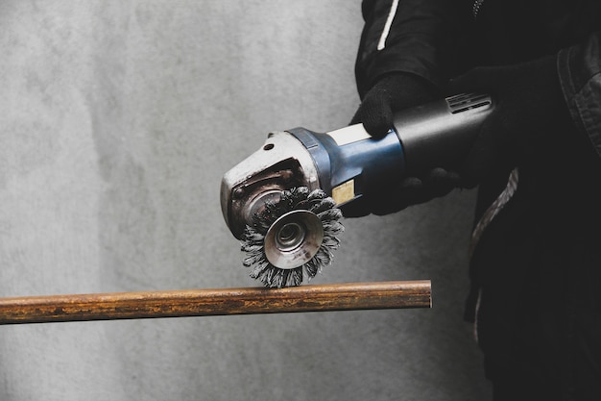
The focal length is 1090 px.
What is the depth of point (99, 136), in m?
1.29
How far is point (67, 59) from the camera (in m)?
1.27
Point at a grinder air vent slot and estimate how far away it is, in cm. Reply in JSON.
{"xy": [468, 102], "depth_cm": 102.7}
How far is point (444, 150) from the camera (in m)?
1.02
